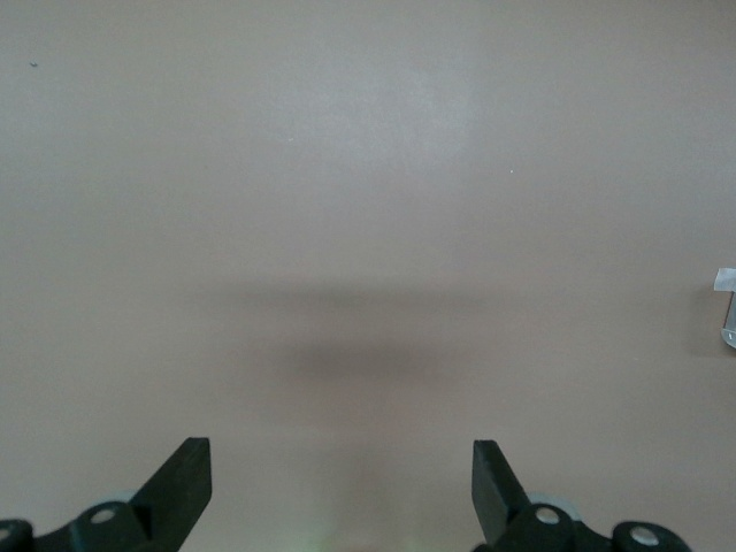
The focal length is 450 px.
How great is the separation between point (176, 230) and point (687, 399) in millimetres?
728

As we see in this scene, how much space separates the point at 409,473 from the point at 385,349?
0.634 ft

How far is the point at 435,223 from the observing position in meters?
0.563

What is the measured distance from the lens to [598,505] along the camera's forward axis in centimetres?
65.3

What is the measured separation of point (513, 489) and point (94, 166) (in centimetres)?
60.5

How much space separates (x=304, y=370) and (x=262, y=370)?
0.056m

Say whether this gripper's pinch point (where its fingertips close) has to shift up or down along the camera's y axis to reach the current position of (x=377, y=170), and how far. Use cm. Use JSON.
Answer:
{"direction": "up", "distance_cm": 19.8}

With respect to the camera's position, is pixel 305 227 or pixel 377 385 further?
pixel 377 385

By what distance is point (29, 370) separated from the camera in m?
0.602

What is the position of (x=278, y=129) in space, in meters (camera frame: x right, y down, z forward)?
(-0.112, -0.183, 0.538)

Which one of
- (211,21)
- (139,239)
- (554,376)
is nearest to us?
(211,21)

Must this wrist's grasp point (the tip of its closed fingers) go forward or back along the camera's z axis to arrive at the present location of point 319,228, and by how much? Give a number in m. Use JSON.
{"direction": "forward", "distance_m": 0.399}

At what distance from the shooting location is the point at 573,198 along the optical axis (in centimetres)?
55.7

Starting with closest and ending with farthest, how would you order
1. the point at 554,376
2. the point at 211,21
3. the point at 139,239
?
the point at 211,21 < the point at 139,239 < the point at 554,376

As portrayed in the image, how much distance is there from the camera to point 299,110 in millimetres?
533

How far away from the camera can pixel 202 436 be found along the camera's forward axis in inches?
24.63

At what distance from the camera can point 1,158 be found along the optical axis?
54.3 centimetres

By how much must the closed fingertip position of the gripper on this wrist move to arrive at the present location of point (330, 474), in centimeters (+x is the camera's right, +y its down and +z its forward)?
(-4.9, 21.6, 47.4)

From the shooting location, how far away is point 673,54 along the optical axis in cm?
52.2

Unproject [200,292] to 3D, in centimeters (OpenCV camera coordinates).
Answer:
(-22.3, 1.5, 58.0)

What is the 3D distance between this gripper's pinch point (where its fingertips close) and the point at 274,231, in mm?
434

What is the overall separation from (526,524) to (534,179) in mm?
513

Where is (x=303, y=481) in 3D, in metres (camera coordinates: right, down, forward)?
(-0.099, 0.289, 0.641)

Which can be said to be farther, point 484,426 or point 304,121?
point 484,426

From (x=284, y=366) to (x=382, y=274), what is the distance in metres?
0.183

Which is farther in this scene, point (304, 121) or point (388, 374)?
point (388, 374)

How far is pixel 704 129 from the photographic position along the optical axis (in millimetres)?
540
